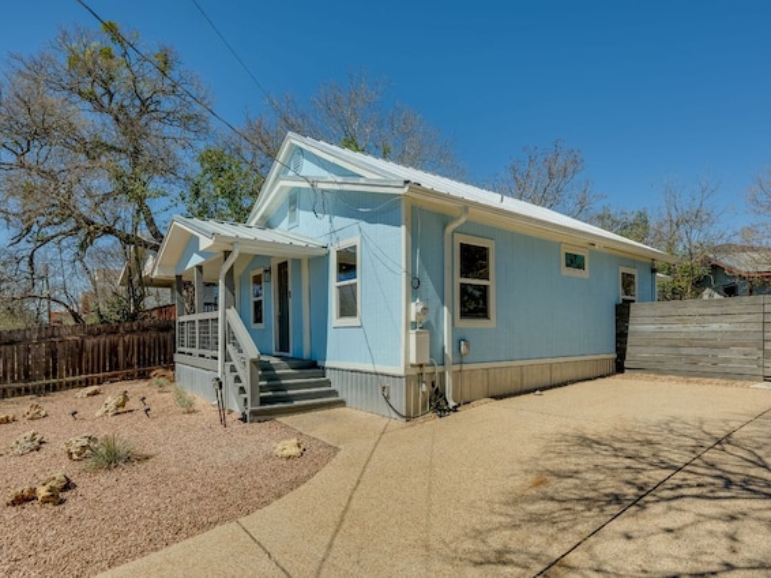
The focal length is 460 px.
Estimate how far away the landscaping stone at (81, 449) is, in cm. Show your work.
Edge pixels: (65, 444), (97, 444)
Actual size ≈ 34.6 cm
Apparent size = 97 − 65 = 32 px
Distance from the camera = focal length × actual size ÷ apparent size = 460 × 34.6 ÷ 32 = 497.4 cm
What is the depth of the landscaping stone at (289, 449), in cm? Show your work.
Edge pixels: (274, 453), (304, 447)
Actual size ≈ 34.8 cm
Apparent size = √((304 − 274)² + (453 − 447)²) = 31 px
Distance from the camera = focal length × actual size ÷ apparent size = 460 × 34.8 ÷ 31 = 516.4 cm
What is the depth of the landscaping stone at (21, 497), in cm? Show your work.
Edge pixels: (6, 502), (37, 493)
Actual size ≈ 27.1 cm
Apparent size = √((37 − 6)² + (502 − 493)²) = 32 px
Distance from the camera = focal length × actual size ÷ apparent size = 460 × 27.1 ÷ 32 = 389.6 cm
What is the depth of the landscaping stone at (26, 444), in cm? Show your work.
Edge pixels: (11, 447), (44, 438)
Actual size ≈ 41.0 cm
Apparent size = √((44 − 11)² + (447 − 438)²) = 34 px
Distance from the camera = focal length × actual size ÷ apparent size = 460 × 41.0 ÷ 34 = 554.7 cm
